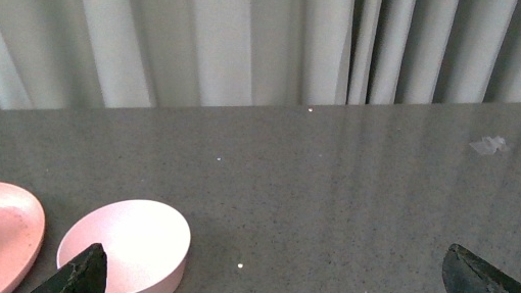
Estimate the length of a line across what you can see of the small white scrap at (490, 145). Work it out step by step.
Real span ≈ 5.6 cm
Opposite edges: (470, 145), (507, 145)
Apparent span = 507 - 470 = 37 px
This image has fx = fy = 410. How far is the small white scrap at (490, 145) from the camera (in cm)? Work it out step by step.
Distance from the camera = focal length * real span / apparent span = 410 * 5.6 / 37 = 62.1 cm
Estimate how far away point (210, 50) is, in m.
0.68
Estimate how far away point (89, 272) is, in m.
0.09
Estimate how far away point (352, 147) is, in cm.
60.9
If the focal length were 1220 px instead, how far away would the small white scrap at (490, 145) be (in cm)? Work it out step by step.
Distance from the camera = focal length * real span / apparent span = 1220 * 5.6 / 37 = 184.6 cm
